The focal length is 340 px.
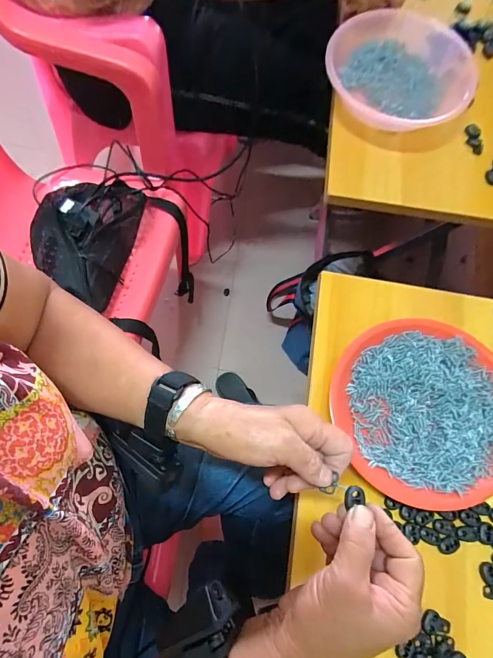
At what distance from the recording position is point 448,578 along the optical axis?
31.8 centimetres

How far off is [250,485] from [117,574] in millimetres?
178

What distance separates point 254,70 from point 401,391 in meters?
0.675

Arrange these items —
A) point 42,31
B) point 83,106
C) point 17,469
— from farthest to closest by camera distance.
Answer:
point 83,106 > point 42,31 > point 17,469

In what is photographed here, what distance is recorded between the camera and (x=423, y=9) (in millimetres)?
671

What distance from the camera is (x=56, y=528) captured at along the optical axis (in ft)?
0.603

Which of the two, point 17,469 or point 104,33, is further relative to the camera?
point 104,33

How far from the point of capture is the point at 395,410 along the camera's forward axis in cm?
37.9

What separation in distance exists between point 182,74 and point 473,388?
0.768 m

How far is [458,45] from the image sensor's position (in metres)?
0.640

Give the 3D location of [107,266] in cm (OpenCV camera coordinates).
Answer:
(-24.1, -8.8, 58.5)

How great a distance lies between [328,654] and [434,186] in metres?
0.537

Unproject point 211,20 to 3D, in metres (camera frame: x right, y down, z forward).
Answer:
(-0.077, -0.493, 0.721)

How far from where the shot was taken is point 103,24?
59.2 cm

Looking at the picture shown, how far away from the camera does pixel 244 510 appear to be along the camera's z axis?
39.1 cm

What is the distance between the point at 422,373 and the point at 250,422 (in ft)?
0.761

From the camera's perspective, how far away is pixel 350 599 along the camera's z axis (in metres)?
0.191

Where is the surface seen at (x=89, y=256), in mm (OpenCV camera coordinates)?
(-268, -103, 577)

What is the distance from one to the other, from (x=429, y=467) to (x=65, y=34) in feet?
2.443

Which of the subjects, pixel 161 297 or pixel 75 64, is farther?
pixel 161 297

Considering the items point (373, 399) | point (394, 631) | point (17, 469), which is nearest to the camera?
point (17, 469)

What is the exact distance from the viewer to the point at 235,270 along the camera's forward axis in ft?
3.333

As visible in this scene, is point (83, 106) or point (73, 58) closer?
point (73, 58)
